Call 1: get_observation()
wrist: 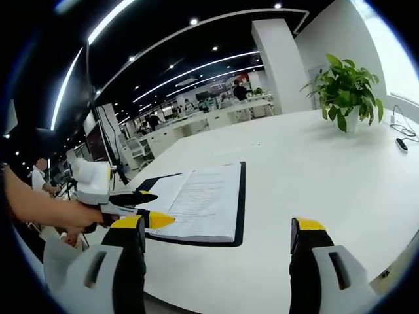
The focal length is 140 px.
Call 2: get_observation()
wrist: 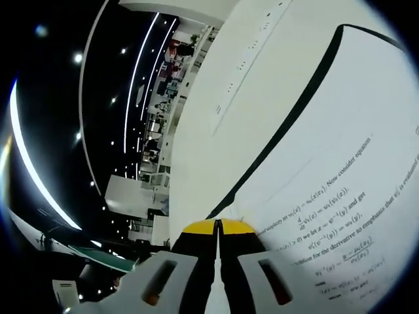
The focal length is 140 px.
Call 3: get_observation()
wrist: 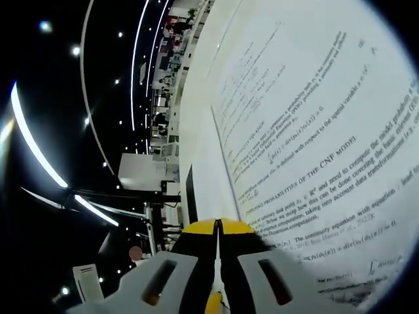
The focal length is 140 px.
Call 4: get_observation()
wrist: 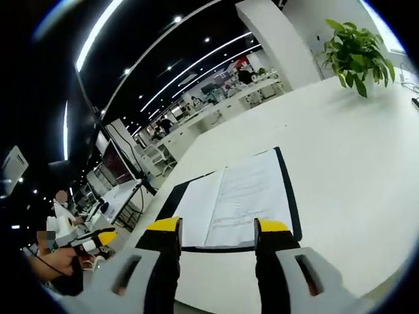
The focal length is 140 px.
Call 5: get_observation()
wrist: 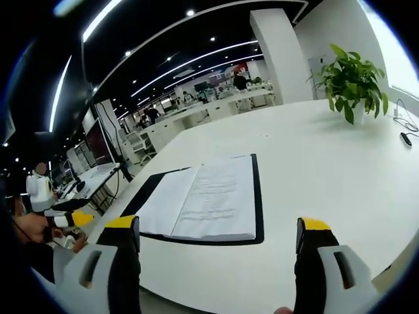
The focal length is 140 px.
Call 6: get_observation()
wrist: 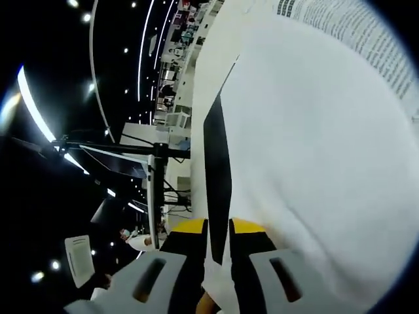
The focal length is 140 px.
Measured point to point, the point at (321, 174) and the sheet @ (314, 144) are 0.019 metres apart.
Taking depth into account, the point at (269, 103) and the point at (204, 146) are 0.223 metres apart.
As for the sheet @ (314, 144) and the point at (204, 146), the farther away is the point at (204, 146).
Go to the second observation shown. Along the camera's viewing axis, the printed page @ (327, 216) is 0.045 metres out.
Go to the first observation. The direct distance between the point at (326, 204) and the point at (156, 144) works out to 3.015 metres.
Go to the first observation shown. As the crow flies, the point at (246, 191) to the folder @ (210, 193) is 0.099 metres.
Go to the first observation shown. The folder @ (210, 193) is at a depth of 0.368 metres.
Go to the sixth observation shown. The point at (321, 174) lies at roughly 0.065 metres from the camera.
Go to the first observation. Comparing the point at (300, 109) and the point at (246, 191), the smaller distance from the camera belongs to the point at (246, 191).
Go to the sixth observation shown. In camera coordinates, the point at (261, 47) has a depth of 0.120 metres.
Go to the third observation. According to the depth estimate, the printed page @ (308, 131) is 0.055 metres from the camera.
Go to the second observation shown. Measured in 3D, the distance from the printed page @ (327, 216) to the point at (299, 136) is 0.049 metres.
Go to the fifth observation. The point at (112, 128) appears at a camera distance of 3.461 metres.
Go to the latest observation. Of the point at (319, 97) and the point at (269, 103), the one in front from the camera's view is the point at (319, 97).
